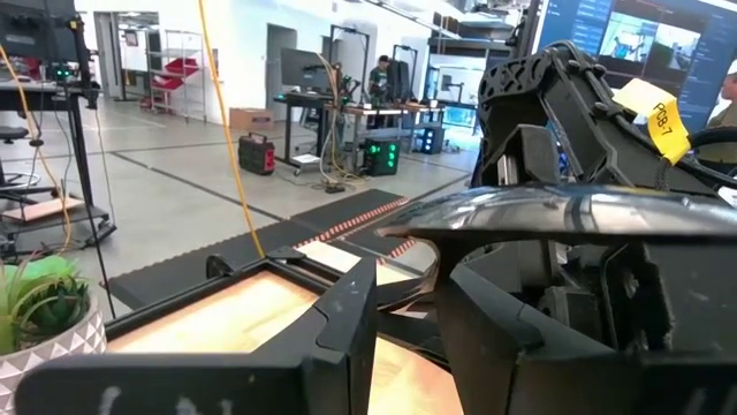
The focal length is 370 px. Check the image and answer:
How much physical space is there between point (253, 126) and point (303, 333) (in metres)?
5.685

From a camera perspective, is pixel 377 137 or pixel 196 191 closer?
pixel 196 191

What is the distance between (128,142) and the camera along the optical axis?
467.0 centimetres

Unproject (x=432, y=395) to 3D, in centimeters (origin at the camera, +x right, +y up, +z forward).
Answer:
(8.0, -24.2, 48.5)

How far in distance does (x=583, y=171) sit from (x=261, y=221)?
2982mm

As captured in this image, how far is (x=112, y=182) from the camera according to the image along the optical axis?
137.18 inches

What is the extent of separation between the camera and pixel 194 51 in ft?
18.303

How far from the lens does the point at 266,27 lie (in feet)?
17.666

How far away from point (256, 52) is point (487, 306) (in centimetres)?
613.3

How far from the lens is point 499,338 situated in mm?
64

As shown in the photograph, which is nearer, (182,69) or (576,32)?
(576,32)

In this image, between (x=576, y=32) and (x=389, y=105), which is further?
(x=389, y=105)

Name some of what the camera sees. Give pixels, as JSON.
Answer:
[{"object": "spoon", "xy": [541, 213]}]

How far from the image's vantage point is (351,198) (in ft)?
12.712

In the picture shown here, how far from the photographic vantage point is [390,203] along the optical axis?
3.897 metres

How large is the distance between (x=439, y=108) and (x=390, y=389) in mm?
5502

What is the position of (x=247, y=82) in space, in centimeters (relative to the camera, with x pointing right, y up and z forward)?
(-186.8, 192.7, 558.1)

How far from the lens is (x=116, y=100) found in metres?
5.731
